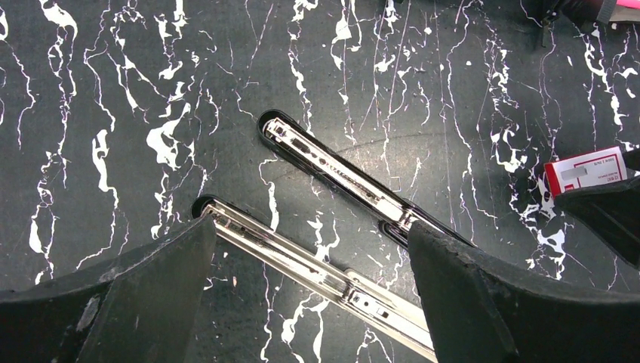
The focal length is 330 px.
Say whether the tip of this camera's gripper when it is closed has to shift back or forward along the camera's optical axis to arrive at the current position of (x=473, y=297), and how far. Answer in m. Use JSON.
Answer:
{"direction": "back", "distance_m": 0.062}

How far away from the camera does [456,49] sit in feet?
0.992

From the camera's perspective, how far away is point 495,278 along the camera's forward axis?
0.259 feet

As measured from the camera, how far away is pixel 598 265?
1.006 ft

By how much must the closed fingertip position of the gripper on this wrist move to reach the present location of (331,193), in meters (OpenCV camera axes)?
(0.018, -0.010, 0.140)

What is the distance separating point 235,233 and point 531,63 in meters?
0.314

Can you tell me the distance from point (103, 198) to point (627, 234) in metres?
0.410

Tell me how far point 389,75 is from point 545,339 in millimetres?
270

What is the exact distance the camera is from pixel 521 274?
84 mm

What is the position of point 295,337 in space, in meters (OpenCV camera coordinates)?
(-0.016, 0.133, 0.283)

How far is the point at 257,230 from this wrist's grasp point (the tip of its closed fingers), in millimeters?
118

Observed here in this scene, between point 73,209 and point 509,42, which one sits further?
point 509,42

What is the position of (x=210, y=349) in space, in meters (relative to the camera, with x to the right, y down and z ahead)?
(-0.088, 0.140, 0.277)

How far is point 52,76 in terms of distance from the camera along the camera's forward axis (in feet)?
0.898

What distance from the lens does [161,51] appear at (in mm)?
282

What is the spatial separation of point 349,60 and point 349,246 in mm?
167

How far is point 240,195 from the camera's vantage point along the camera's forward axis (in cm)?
28.3

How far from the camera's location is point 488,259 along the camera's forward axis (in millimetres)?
94

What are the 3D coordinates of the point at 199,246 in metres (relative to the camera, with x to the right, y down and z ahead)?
(-0.046, 0.025, 0.130)

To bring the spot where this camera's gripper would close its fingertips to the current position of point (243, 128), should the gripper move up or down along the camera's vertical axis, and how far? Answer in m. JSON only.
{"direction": "up", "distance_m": 0.067}

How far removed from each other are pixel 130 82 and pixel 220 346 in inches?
9.44

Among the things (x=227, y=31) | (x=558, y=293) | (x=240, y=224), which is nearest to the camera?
(x=558, y=293)

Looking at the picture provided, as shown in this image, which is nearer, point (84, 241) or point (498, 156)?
point (84, 241)

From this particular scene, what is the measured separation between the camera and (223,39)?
0.939 ft

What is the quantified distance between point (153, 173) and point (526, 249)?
0.344 metres

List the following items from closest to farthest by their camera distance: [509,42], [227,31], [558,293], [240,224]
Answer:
1. [558,293]
2. [240,224]
3. [227,31]
4. [509,42]
